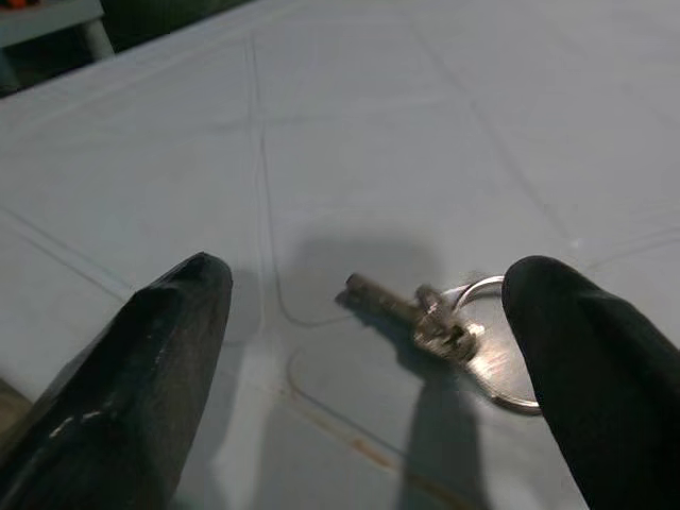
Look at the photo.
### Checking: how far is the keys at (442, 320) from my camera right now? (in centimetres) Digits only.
13.2

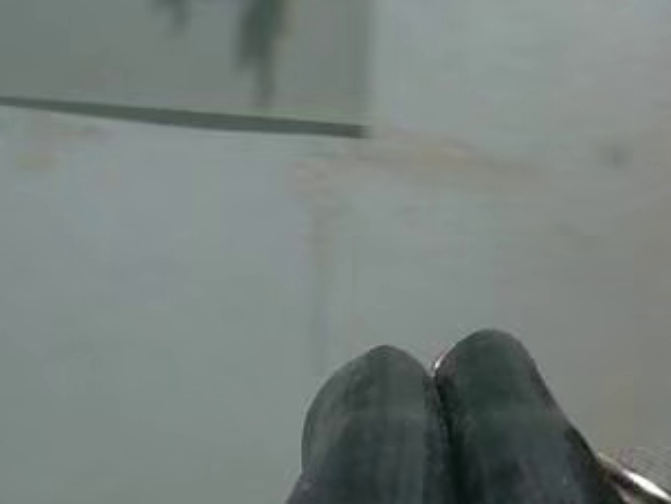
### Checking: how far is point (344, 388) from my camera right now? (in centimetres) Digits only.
8.6

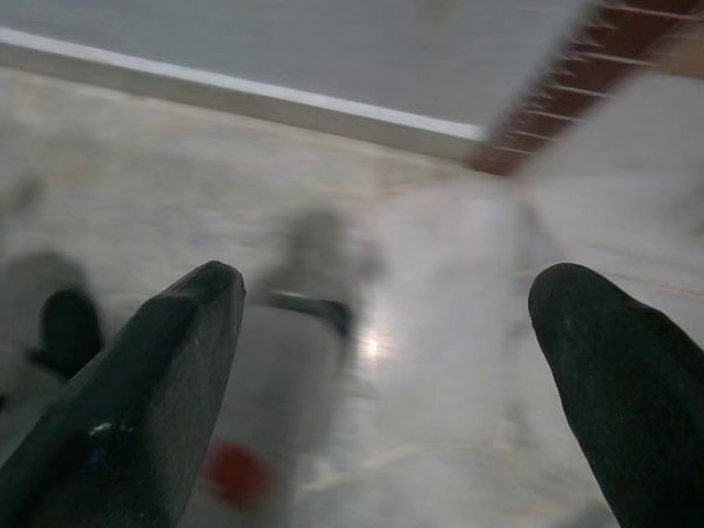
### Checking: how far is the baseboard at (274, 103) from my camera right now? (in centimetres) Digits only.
60.3

